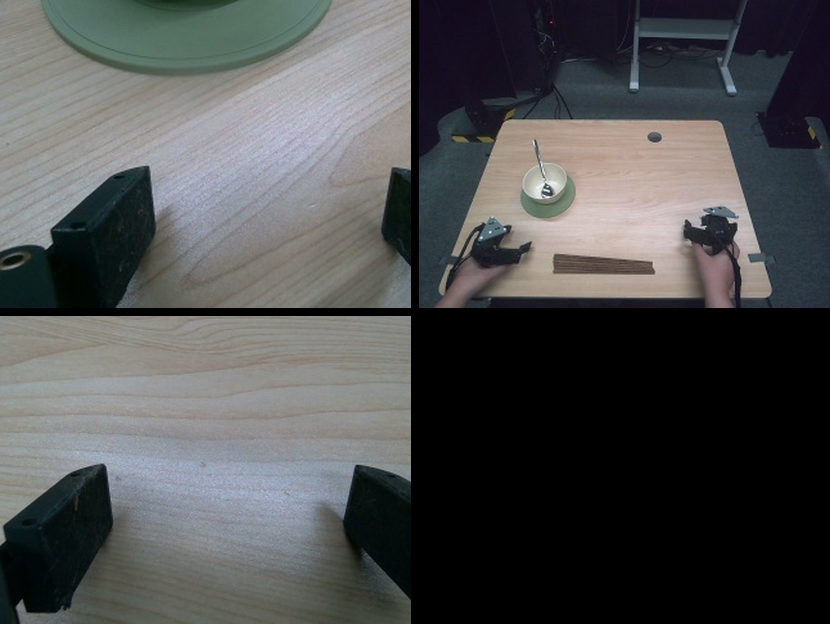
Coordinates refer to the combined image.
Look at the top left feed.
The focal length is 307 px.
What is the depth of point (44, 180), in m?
0.11
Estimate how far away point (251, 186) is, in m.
0.11
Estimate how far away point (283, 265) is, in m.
0.10
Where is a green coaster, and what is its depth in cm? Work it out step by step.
Location: (186, 42)
Endpoints: (61, 37), (303, 37)
Span in pixels = 303 - 61 = 242 px
Actual span ~ 11.5 cm
Distance = focal length * actual span / span in pixels = 307 * 11.5 / 242 = 14.6 cm
